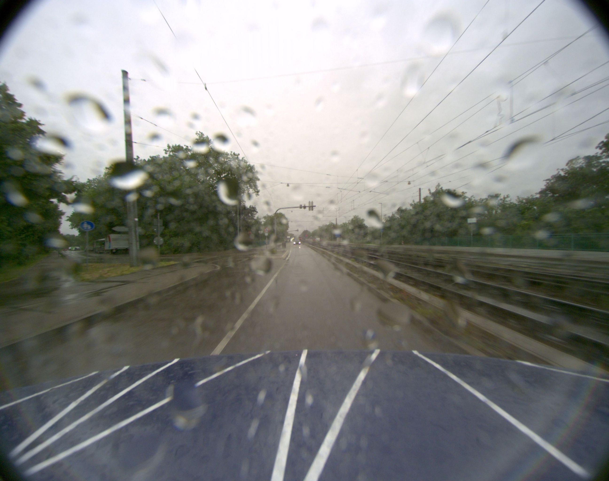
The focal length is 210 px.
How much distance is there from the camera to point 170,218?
3342cm

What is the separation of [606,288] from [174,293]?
12432 mm

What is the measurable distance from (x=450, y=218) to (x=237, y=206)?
3422cm

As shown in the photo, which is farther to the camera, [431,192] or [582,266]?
[431,192]

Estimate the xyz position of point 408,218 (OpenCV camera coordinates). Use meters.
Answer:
(18.62, -4.34, 38.68)

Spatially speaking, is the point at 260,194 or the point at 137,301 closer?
the point at 137,301

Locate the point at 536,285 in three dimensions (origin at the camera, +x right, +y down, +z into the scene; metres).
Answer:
(6.61, 1.23, 6.13)

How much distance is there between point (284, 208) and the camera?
2597 cm

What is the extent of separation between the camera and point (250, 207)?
42322mm

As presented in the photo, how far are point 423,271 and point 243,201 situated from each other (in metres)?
36.9

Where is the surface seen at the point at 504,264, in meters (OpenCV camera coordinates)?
(9.83, 1.05, 10.56)

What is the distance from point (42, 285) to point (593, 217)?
43.6 m

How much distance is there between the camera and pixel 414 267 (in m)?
11.4

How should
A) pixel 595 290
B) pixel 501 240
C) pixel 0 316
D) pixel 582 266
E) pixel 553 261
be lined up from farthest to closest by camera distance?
pixel 501 240
pixel 553 261
pixel 582 266
pixel 595 290
pixel 0 316

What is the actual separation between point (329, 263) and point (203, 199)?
24.3m

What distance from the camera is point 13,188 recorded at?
1475 cm

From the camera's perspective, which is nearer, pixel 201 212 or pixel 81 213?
pixel 201 212

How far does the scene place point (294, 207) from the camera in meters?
26.1

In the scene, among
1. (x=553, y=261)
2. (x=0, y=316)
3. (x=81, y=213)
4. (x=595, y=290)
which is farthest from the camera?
(x=81, y=213)

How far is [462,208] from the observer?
31.0 m

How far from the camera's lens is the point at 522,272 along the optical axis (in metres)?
8.12

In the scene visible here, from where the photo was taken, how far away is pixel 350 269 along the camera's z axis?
9.88 meters

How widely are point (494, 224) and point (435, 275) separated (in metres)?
32.7
